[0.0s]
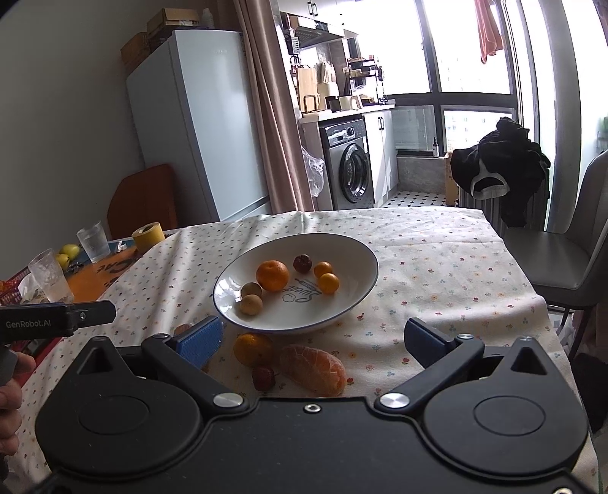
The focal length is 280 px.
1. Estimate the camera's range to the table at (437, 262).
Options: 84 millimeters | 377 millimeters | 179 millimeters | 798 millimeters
377 millimeters
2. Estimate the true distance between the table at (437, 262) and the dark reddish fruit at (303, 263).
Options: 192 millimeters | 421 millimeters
192 millimeters
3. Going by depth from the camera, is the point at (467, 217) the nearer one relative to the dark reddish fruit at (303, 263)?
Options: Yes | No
No
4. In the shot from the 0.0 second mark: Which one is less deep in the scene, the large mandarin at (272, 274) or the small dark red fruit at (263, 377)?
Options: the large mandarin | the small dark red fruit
the small dark red fruit
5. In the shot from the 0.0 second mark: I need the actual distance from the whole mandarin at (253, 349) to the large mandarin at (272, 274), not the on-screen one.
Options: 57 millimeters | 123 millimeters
123 millimeters
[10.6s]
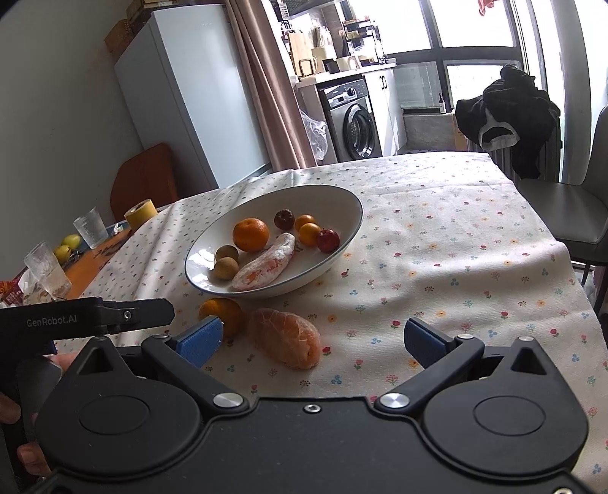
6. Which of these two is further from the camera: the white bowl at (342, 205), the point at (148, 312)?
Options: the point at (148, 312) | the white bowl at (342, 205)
the white bowl at (342, 205)
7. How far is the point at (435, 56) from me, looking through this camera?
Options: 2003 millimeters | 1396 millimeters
2003 millimeters
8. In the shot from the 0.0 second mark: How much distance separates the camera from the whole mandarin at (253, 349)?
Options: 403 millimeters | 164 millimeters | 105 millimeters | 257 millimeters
257 millimeters
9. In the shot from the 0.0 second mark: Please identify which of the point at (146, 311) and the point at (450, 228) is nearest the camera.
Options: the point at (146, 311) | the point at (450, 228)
the point at (146, 311)
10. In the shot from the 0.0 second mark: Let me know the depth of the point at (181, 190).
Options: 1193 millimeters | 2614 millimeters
1193 millimeters
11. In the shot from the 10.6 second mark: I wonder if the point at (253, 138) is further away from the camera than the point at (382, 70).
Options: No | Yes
No
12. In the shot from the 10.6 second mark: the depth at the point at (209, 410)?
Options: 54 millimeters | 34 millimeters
54 millimeters
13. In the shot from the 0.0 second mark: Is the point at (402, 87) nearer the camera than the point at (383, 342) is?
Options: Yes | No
No
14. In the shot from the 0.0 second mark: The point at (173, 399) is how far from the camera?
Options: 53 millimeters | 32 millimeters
53 millimeters
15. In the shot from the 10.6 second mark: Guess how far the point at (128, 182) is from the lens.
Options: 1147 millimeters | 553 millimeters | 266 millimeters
1147 millimeters
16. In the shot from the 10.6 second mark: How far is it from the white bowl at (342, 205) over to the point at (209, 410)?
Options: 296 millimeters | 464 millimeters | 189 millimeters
296 millimeters
